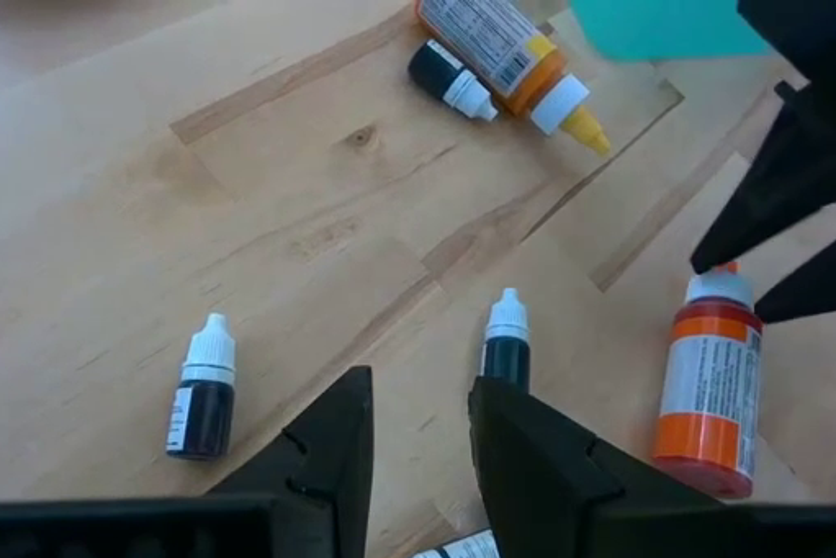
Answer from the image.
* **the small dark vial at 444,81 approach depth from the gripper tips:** 17.7 centimetres
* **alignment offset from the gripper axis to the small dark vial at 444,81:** right 2.0 centimetres, up 6.7 centimetres
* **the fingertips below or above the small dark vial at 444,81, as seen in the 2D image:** below
